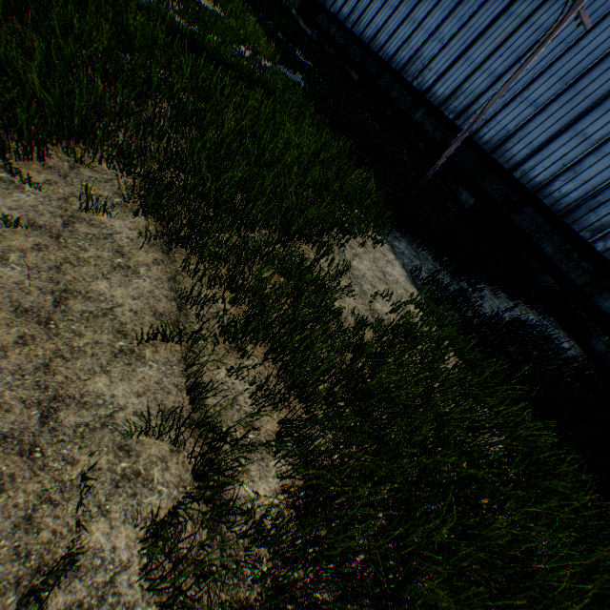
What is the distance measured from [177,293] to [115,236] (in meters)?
0.93

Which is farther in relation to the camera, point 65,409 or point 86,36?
point 86,36

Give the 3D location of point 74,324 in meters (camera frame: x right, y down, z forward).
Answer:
(-1.95, 0.17, 2.58)

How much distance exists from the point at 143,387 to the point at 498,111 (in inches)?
710

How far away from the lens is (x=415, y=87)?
17.3 meters

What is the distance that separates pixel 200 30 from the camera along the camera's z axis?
891 cm

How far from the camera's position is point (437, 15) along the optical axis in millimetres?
17172

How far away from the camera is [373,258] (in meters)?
6.30

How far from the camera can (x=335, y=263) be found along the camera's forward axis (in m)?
5.42

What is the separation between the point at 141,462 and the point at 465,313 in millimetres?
6461

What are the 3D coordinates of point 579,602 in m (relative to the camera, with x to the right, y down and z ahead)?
(2.63, 2.85, 2.92)

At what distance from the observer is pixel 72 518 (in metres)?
1.90

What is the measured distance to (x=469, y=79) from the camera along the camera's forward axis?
15195 millimetres

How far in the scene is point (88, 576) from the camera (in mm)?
1788

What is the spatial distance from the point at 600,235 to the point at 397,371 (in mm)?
11683

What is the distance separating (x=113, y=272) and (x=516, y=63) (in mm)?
19004

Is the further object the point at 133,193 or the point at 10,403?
the point at 133,193

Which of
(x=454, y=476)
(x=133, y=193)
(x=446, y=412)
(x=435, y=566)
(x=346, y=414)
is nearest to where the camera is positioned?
(x=435, y=566)

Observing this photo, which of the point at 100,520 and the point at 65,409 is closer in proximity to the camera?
the point at 100,520

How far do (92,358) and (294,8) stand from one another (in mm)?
37092

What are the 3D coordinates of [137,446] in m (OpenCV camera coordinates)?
(-1.26, 1.06, 2.29)

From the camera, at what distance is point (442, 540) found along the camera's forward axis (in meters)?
2.87

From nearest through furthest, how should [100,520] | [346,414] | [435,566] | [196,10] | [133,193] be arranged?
1. [100,520]
2. [435,566]
3. [346,414]
4. [133,193]
5. [196,10]
